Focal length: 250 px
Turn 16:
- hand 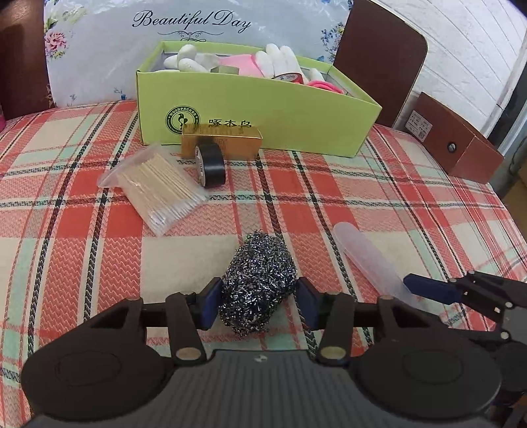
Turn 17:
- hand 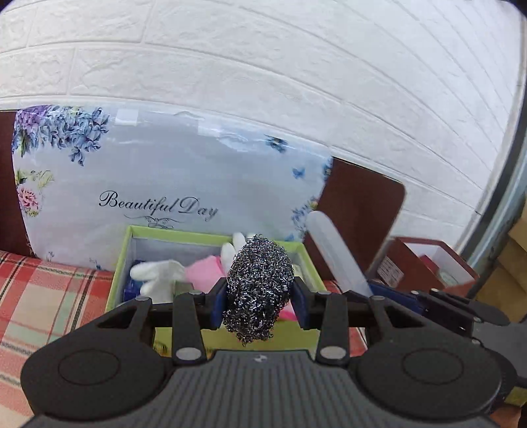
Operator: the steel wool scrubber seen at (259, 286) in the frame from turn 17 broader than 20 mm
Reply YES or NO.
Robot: YES.
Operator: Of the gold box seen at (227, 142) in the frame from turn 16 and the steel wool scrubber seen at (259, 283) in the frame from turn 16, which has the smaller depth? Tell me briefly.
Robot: The steel wool scrubber, it seems.
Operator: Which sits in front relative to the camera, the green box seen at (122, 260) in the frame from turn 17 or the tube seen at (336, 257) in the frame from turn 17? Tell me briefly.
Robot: Should be the tube.
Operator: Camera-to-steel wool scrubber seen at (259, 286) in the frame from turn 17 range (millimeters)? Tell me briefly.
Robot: 131 mm.
